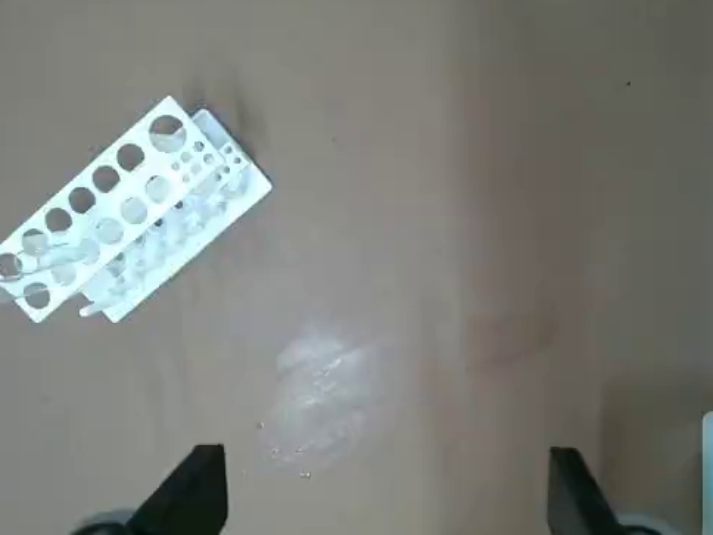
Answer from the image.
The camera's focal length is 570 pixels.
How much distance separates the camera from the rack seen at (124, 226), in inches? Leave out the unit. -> 19.0
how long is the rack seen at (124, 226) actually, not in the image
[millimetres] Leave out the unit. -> 240
